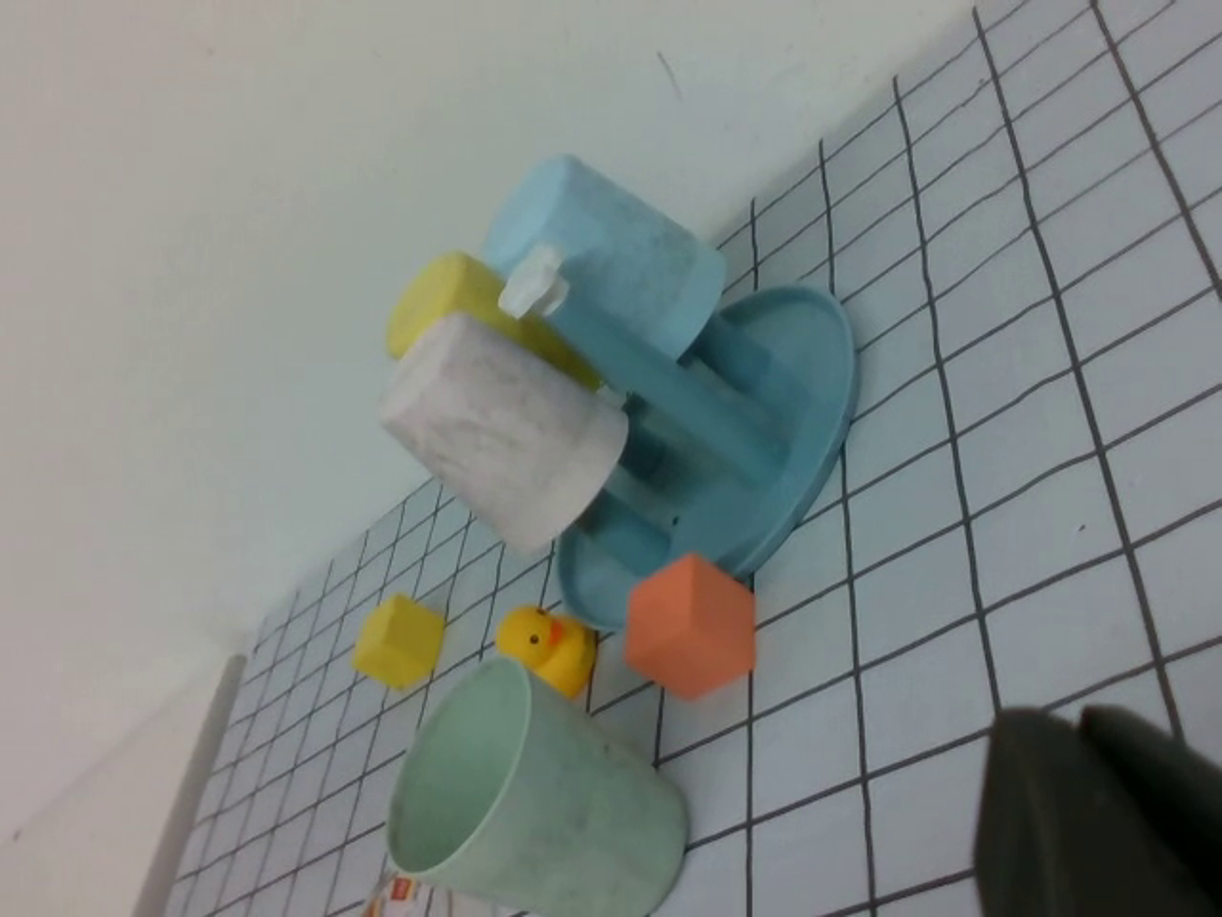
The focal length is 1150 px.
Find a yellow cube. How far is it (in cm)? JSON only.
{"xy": [396, 654], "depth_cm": 62.1}
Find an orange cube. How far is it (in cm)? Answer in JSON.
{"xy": [690, 612], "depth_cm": 40.8}
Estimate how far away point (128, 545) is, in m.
0.891
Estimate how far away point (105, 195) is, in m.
0.665
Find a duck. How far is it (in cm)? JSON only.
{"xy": [554, 644], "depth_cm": 49.1}
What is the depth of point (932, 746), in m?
0.344
